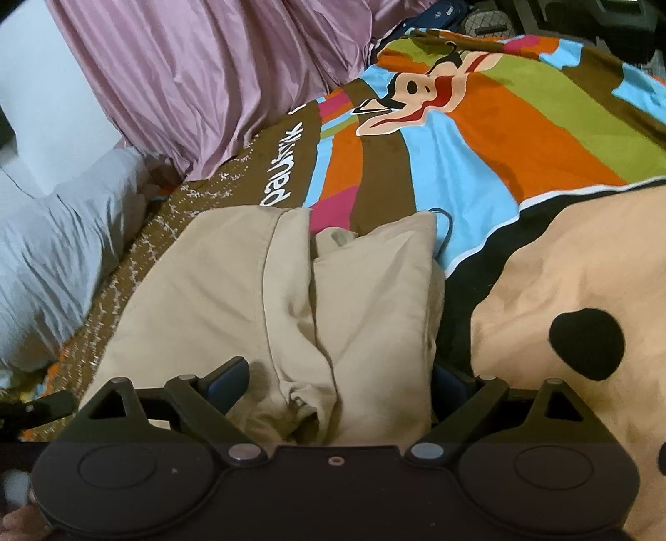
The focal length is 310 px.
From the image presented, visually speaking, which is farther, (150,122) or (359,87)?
(150,122)

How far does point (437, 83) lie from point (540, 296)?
16.93 inches

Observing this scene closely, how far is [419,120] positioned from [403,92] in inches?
7.94

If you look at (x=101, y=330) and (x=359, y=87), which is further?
(x=359, y=87)

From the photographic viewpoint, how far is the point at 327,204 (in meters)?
0.36

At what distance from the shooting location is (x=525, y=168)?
18.9cm

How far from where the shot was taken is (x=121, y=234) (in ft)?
2.63

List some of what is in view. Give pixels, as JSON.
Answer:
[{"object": "folded tan pants", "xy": [333, 300]}]

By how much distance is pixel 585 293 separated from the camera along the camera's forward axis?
0.11m

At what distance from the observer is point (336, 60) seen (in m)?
0.94

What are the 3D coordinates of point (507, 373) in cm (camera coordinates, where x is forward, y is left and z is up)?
(12.2, -7.7, -3.9)

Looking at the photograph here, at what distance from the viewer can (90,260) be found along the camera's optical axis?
0.71 metres

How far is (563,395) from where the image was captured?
0.07 metres

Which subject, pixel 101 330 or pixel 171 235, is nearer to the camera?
pixel 101 330

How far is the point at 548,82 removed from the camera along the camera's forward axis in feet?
0.72

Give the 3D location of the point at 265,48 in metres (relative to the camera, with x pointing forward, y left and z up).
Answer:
(0.851, 0.251, 0.851)

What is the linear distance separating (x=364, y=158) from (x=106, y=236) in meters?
0.80

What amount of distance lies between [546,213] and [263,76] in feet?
3.52
